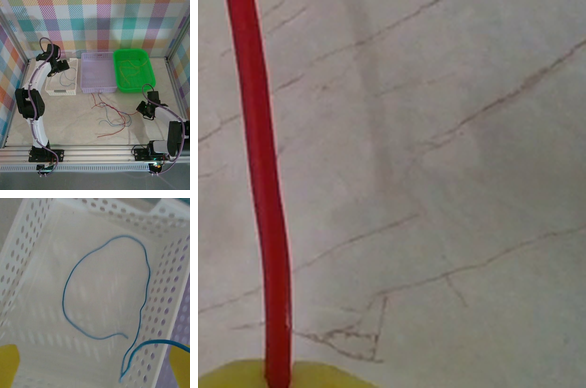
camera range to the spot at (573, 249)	0.10 m
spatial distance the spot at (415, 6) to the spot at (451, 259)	0.03 m
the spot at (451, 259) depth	0.10 m
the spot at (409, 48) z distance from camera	0.09 m
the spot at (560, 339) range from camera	0.10 m
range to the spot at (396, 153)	0.10 m
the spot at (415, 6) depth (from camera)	0.09 m
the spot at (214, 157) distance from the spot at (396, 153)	0.03 m
